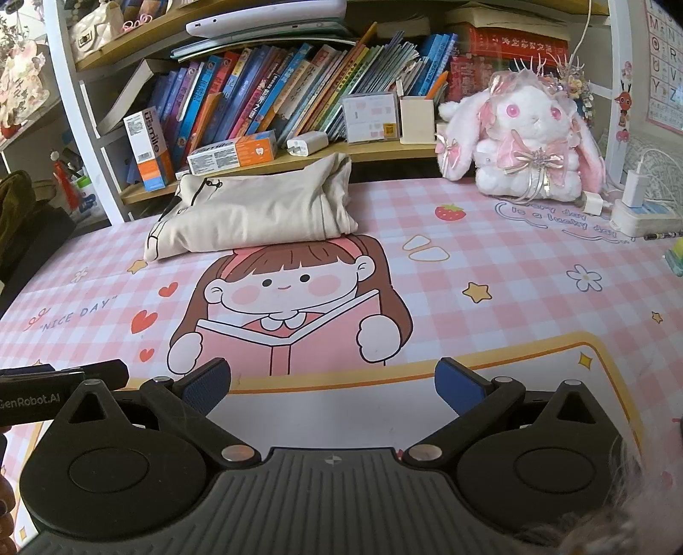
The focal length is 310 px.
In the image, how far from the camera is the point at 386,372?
211 mm

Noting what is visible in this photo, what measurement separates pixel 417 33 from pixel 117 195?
62.2cm

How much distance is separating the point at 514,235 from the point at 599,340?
0.515 feet

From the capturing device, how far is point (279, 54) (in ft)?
1.314

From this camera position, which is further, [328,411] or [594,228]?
[594,228]

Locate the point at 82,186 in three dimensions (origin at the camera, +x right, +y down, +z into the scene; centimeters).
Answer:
(-54.6, -21.7, 52.0)

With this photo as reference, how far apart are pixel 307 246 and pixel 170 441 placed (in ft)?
0.980

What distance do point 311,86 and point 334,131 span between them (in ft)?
0.293

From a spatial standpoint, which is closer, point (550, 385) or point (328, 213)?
point (550, 385)

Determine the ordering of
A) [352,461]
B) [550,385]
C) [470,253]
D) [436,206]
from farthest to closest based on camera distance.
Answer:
[436,206] > [470,253] > [550,385] > [352,461]

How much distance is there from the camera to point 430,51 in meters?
0.401

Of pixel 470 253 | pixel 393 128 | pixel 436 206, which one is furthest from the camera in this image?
pixel 393 128

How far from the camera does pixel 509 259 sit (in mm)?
281

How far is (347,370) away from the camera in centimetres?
21.8

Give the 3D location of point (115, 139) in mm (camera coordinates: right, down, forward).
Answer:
(-417, -281, 470)

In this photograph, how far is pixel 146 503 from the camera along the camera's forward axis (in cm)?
3.7

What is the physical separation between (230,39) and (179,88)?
143mm

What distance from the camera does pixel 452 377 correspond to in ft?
0.371

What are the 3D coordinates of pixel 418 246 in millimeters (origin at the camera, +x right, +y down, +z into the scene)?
(90, -39, 316)

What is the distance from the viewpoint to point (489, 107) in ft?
1.067

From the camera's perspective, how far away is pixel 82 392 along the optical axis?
2.56 inches

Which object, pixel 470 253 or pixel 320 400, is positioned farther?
pixel 470 253

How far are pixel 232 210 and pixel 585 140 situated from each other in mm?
463
